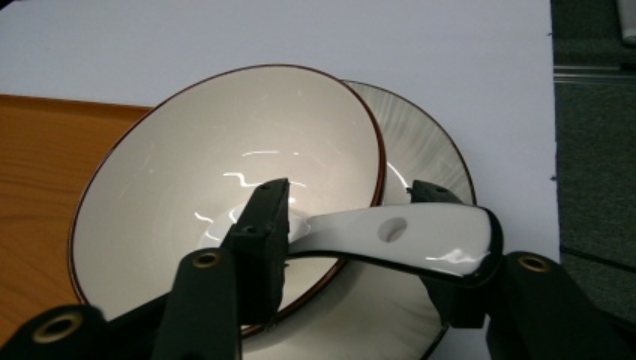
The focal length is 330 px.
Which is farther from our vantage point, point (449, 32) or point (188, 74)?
point (188, 74)

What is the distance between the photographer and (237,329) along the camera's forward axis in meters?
0.051

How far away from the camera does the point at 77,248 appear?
0.372 ft

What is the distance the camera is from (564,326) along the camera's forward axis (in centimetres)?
5.0

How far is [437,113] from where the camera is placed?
0.209 meters

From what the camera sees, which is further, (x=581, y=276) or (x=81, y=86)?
(x=581, y=276)

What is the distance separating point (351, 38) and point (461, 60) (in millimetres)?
93

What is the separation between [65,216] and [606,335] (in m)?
0.280

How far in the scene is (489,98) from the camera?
20.6 cm

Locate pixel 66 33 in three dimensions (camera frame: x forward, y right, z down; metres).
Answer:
(0.439, -0.340, -0.198)

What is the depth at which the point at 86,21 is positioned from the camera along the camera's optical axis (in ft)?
1.465

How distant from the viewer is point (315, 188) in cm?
15.9

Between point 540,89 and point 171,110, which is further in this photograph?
point 540,89

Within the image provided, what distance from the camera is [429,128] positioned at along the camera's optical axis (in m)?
0.163

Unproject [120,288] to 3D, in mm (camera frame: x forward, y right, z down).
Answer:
(120, -73, 40)

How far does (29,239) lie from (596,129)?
1292 mm

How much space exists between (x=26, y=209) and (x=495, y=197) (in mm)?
315

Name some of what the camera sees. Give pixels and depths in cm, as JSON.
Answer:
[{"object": "bowl", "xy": [188, 195], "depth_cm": 16.0}, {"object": "white plate", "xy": [428, 150], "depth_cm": 16.2}, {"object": "tray", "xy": [45, 186], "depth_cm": 24.9}]
